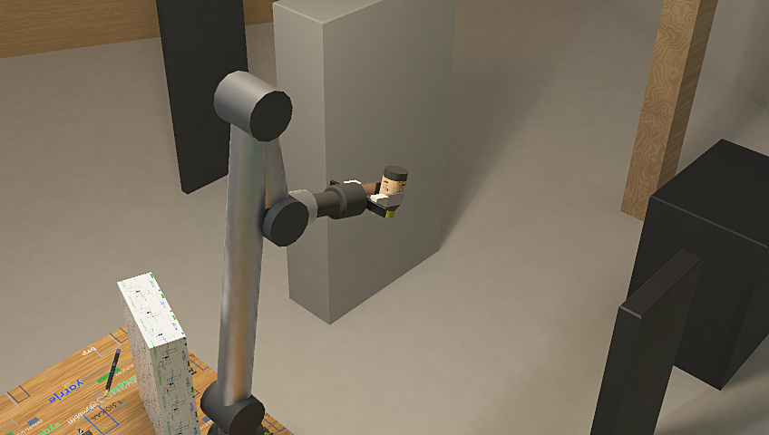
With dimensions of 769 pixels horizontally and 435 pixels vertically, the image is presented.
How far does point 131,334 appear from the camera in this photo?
1.577 m

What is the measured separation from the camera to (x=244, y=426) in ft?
5.054

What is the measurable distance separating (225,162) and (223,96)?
2.308 metres

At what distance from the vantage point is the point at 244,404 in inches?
59.87

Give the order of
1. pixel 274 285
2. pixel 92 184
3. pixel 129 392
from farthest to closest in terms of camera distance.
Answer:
1. pixel 92 184
2. pixel 274 285
3. pixel 129 392

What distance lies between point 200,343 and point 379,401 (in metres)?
0.608

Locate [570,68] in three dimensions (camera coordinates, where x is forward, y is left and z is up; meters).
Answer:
(4.431, -0.921, 0.737)

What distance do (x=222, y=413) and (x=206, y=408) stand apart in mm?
43

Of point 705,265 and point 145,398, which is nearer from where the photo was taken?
point 145,398

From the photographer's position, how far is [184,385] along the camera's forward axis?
150.0cm

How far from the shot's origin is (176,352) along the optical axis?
145.2cm

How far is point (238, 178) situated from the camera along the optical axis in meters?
1.319

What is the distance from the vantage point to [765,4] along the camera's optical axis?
399.8 cm

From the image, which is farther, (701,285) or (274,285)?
(274,285)

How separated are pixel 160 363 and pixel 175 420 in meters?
0.137

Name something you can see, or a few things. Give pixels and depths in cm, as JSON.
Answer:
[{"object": "box", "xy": [159, 357], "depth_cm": 144.0}, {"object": "bottle", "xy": [393, 184], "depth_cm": 159.8}]

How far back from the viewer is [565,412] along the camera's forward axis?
2.595 metres

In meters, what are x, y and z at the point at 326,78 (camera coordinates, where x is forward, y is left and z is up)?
(2.375, 0.153, 0.369)
